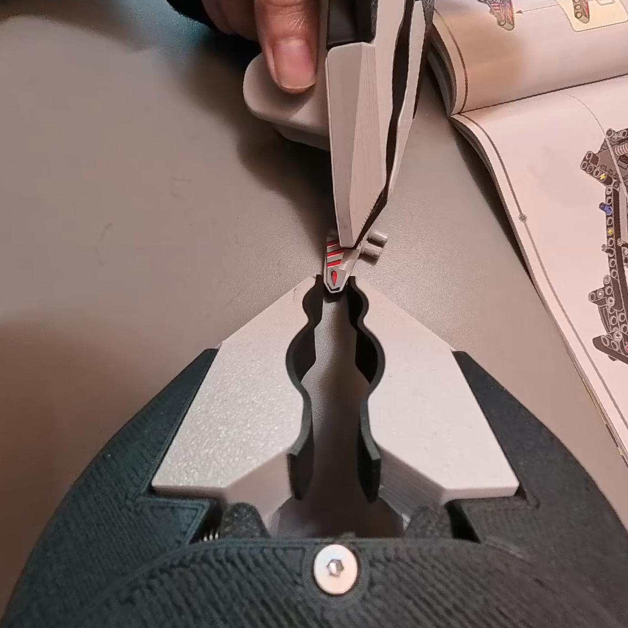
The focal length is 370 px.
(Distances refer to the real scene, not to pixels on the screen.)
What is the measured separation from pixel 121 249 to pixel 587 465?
20.6 cm

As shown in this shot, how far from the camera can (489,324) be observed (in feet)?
0.501

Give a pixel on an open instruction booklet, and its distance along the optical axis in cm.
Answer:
[609,253], 16.2 cm

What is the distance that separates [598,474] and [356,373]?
0.103m

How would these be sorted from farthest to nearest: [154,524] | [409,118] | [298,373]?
[409,118], [298,373], [154,524]

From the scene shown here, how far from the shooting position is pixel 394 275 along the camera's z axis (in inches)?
6.20

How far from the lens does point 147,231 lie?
0.158 meters

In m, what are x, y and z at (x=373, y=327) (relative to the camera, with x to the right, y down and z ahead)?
(0.017, 0.004, 0.102)

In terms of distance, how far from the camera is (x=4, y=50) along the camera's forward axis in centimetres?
17.8

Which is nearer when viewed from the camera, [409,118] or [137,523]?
[137,523]

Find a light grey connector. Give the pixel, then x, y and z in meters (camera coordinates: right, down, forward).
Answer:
(374, 246), at (0.027, -0.029, 0.157)

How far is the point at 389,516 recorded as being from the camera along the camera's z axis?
13.3cm

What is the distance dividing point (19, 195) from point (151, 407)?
136 millimetres

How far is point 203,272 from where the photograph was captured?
0.507ft

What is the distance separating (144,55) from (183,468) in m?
0.198

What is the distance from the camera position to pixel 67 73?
0.581ft

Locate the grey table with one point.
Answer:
(87, 158)

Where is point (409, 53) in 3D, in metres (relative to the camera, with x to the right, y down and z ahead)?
(0.037, -0.100, 0.139)

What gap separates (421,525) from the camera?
0.057m

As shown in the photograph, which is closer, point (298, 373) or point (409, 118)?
point (298, 373)
